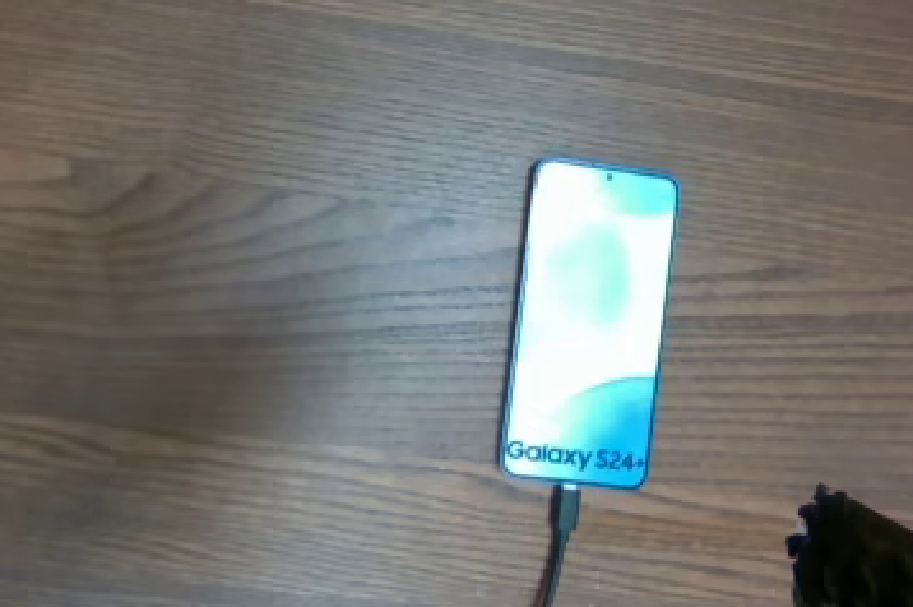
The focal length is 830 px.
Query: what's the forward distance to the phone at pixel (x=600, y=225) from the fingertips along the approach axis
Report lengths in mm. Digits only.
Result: 305
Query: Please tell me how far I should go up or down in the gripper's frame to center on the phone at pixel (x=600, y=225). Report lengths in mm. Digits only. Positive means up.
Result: -97
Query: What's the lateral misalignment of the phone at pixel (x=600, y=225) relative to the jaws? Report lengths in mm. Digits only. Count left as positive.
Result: -121
